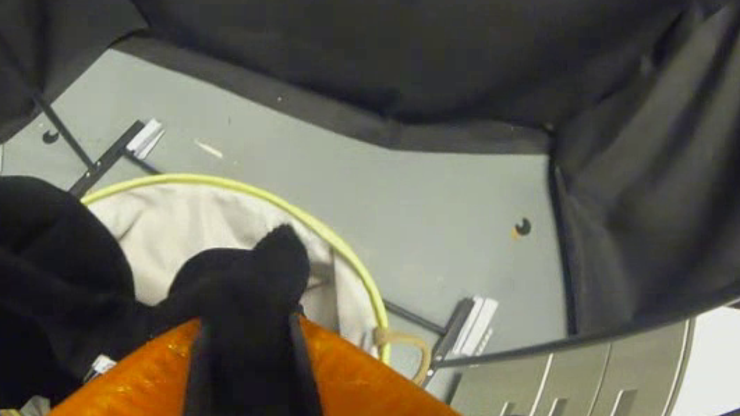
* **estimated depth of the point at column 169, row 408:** 93mm
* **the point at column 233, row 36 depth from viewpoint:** 843mm
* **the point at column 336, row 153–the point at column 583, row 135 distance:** 608mm
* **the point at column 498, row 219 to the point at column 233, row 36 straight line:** 736mm
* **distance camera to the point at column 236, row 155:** 846mm
